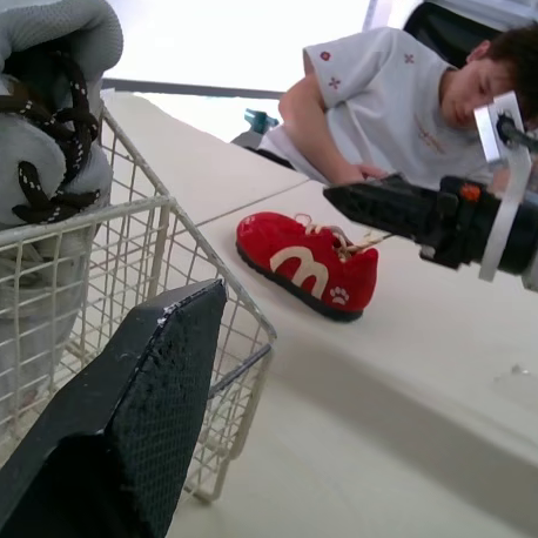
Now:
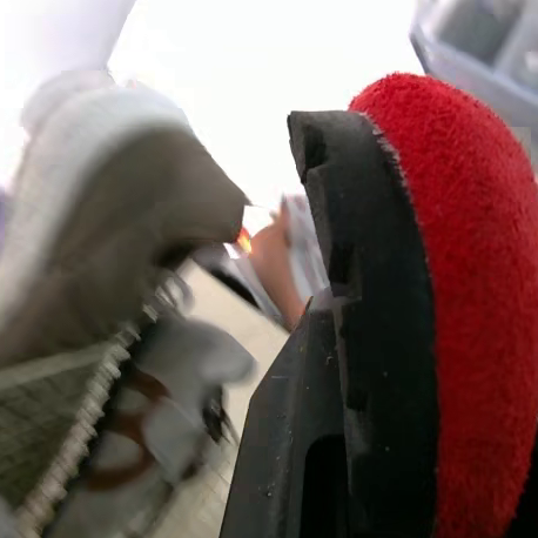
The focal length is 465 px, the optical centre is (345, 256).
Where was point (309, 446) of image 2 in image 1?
on the gripper
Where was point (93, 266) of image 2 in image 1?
out of view
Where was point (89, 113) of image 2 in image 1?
out of view
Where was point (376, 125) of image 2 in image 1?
moved
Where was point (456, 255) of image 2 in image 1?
moved
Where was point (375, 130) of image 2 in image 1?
moved
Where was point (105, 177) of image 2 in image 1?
out of view
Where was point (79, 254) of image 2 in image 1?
out of view
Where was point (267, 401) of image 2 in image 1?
on the gripper
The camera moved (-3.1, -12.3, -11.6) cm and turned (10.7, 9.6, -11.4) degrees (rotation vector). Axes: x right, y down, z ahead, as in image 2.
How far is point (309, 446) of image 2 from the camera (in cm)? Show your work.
Same point in image 1: it moves with the camera, so can't triangulate
Estimated depth ≈ 5.8 cm
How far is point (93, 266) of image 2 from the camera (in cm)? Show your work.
Same point in image 1: out of view, so can't triangulate
Estimated depth ≈ 21.6 cm
